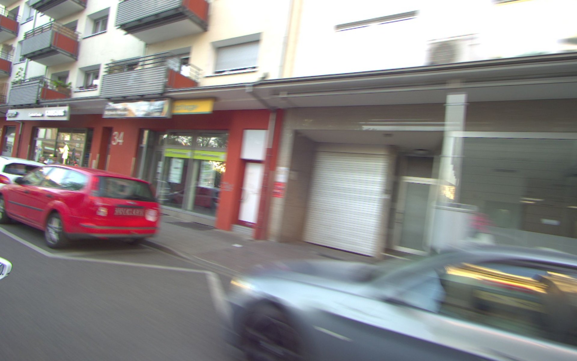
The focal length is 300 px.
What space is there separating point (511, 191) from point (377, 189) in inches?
201

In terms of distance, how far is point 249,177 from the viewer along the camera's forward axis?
379 inches

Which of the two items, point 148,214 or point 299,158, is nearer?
point 148,214

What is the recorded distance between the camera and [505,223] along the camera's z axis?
10.1m

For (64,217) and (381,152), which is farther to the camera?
(381,152)

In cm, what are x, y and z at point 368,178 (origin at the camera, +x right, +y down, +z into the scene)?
(241, -30, 901)

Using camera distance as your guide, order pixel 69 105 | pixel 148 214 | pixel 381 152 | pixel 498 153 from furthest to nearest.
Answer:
1. pixel 69 105
2. pixel 381 152
3. pixel 498 153
4. pixel 148 214

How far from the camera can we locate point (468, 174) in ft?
35.4

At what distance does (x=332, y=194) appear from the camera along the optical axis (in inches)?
377

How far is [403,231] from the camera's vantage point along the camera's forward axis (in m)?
9.42

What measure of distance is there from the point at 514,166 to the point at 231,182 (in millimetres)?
8471

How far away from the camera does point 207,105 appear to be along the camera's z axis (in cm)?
901

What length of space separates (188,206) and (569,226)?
73.5 feet

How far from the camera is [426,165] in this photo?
9.25m

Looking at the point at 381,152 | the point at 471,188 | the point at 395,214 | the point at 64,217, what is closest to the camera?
the point at 64,217

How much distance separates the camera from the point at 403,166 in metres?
9.58

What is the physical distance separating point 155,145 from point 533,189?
16068 millimetres

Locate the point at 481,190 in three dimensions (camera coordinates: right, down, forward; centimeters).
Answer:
(682, 8, 1055)

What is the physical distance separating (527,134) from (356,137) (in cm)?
375

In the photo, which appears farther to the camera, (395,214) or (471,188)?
(471,188)

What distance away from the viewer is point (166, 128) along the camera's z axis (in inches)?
453

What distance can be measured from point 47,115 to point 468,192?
18.7 m

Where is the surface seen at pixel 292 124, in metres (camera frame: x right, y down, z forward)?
(0.08, -1.79, 8.70)
